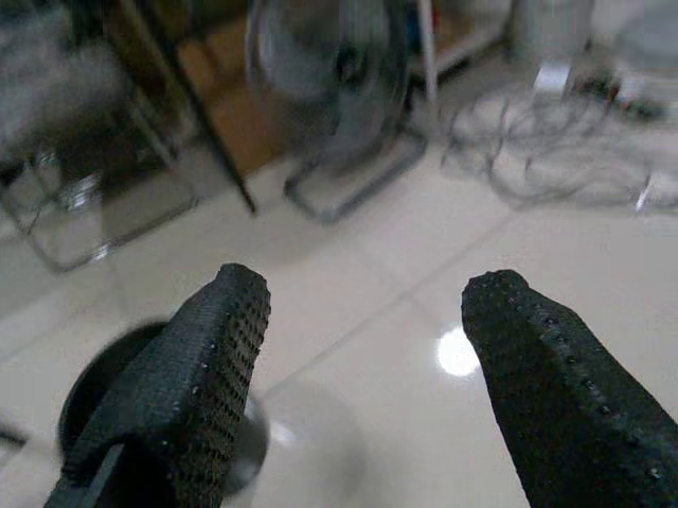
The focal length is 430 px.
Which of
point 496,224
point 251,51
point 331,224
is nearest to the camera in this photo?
point 251,51

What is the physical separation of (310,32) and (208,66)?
30.3 centimetres

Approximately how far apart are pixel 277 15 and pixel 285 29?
0.095 ft

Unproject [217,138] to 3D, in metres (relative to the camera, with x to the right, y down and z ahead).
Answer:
(-0.283, -0.264, 1.006)

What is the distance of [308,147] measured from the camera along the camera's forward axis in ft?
3.14

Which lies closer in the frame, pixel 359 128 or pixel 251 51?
pixel 251 51

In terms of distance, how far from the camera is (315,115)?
0.94 metres

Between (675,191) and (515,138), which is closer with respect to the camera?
(675,191)

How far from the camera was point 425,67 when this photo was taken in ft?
3.96

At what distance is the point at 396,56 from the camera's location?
1.01 meters

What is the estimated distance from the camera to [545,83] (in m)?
1.13

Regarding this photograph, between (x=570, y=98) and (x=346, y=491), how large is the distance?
1.07 meters

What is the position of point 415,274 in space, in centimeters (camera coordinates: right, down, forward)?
(16.4, 5.1, 90.8)

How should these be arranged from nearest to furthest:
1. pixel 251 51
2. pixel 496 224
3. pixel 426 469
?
pixel 426 469
pixel 251 51
pixel 496 224

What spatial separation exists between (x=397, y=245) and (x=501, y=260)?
0.729ft

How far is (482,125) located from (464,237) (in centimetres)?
39.6

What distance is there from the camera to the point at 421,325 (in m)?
0.84

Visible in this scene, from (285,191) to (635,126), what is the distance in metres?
0.86

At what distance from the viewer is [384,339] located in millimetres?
837

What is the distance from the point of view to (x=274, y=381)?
84.0cm

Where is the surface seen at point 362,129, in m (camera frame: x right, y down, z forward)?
(0.057, -0.283, 1.005)

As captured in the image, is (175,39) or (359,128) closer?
(175,39)

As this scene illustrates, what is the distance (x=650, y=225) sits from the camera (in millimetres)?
836
